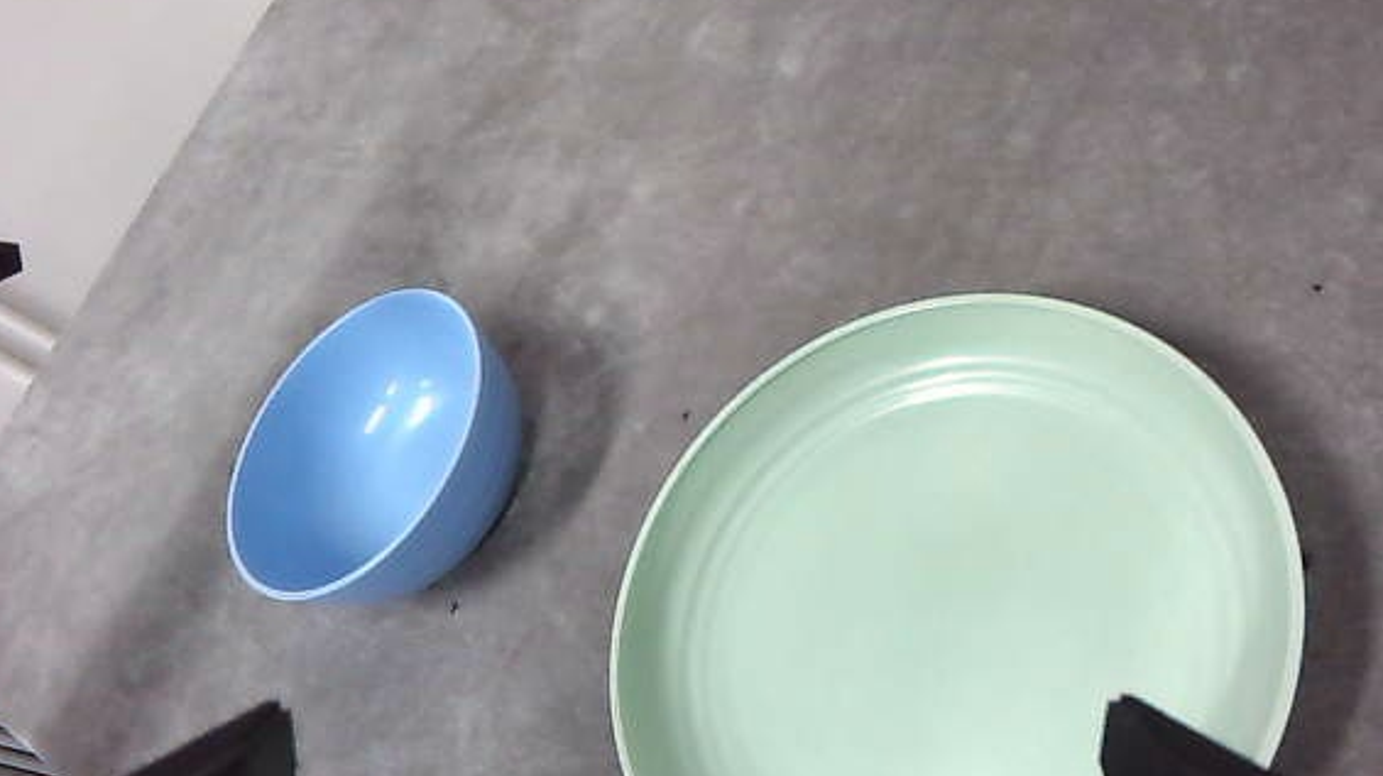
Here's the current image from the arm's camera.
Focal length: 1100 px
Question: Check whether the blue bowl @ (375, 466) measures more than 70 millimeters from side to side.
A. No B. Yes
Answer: B.

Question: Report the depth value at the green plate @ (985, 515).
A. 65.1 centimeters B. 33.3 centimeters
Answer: B.

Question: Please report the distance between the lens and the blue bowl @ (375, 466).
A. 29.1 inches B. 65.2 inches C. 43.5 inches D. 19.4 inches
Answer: D.

